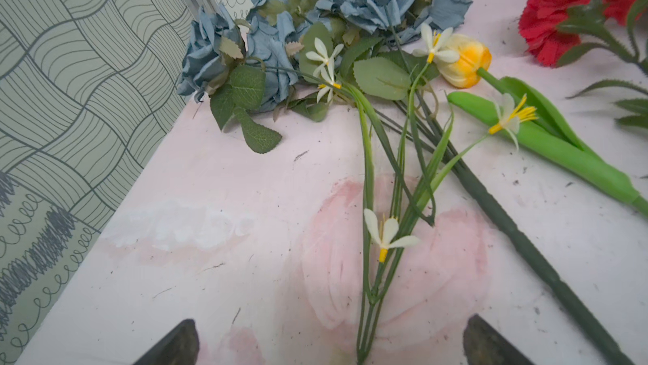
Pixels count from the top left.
Question: End effector frame, image vertical: up or down toward the yellow tulip at (459, 72)?
Answer: up

Question: Need depth of the yellow tulip at (459, 72) from the camera. Measure in cm.
Answer: approximately 20.9 cm

Question: Side offset from my fingertips to the yellow tulip at (459, 72) (cm)?
Answer: right 9.8 cm

